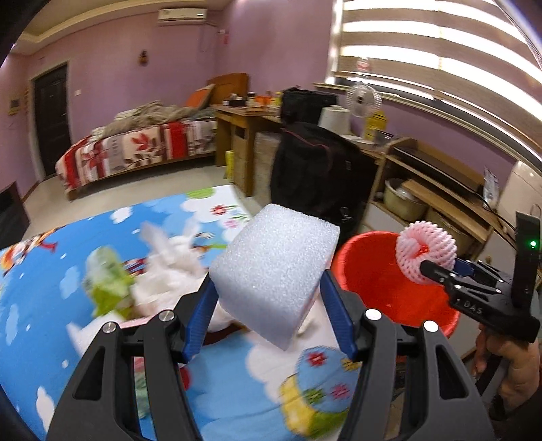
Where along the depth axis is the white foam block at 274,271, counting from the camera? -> 0.097 m
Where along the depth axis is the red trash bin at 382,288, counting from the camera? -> 0.432 m
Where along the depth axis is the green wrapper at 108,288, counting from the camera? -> 0.193 m
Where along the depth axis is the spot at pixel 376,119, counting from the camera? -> 0.918 m
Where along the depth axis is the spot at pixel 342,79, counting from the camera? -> 1.095 m
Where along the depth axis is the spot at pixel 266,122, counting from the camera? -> 1.414 m
